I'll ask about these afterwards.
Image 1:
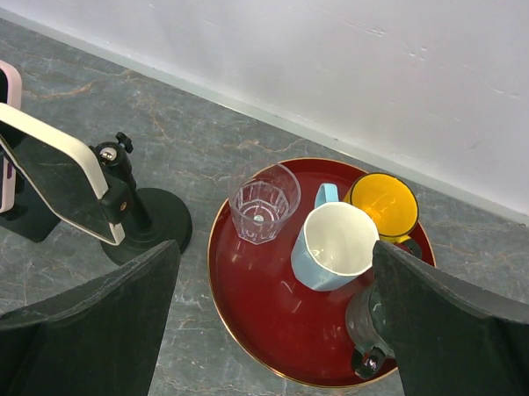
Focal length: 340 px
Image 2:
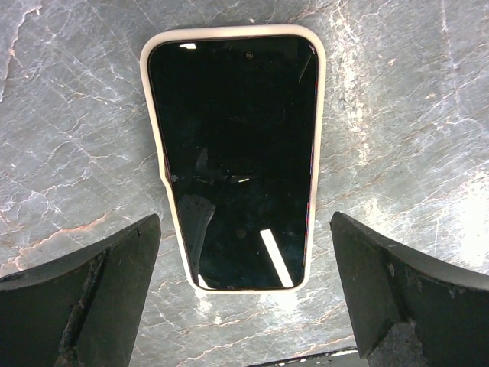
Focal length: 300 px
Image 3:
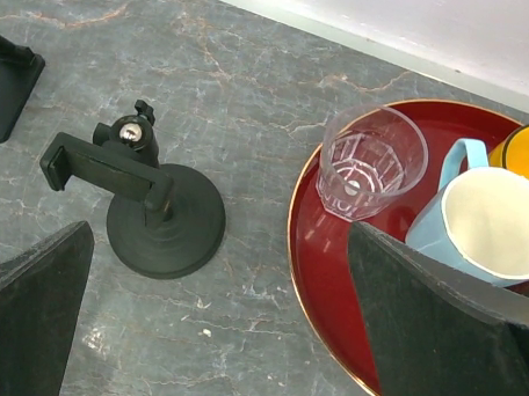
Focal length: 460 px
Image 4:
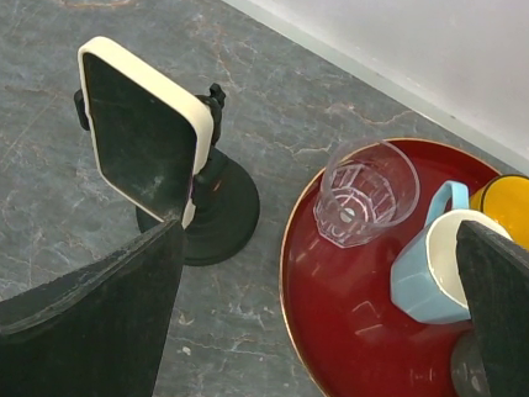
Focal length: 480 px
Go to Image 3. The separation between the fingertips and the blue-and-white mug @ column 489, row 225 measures 10.0 in.
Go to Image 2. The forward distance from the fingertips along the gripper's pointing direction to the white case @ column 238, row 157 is 0.9 in.
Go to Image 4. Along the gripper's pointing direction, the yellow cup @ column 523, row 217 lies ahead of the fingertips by 7.4 in.
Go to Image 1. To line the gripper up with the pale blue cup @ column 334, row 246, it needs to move 2.8 in to the right.
